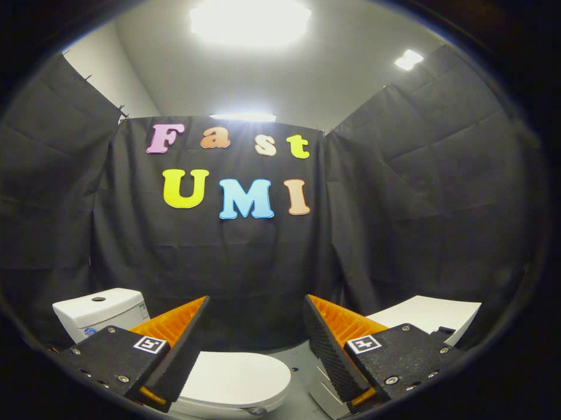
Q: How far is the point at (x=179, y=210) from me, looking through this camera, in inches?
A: Approximately 43.2 inches
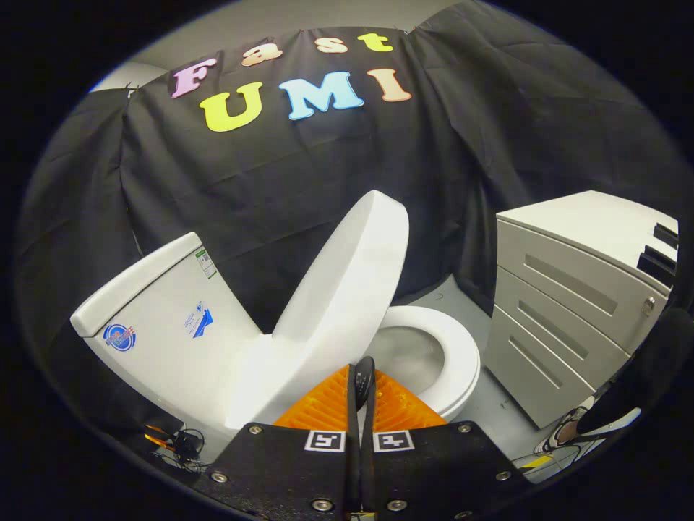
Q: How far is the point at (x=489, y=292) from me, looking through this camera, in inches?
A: Approximately 38.3 inches
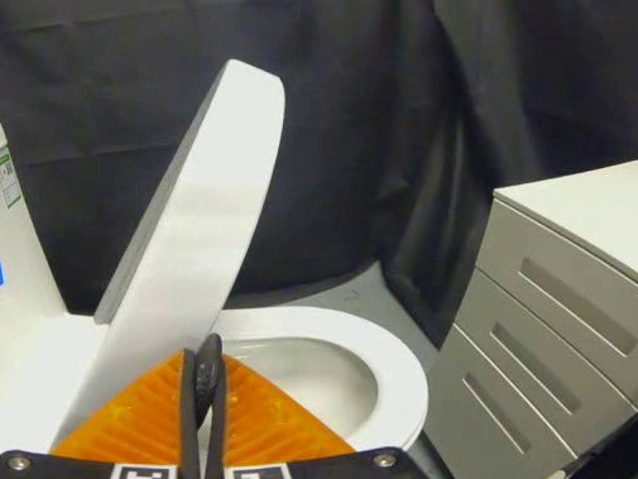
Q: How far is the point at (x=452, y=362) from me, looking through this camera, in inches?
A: Approximately 23.8 inches
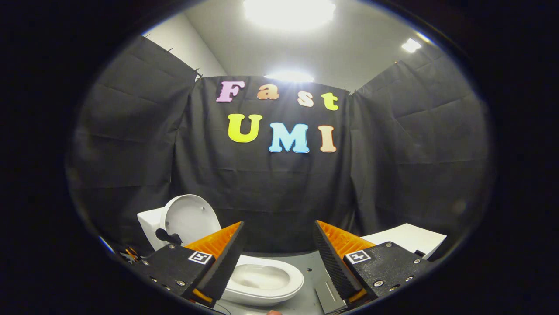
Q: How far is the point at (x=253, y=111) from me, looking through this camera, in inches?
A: Approximately 50.4 inches
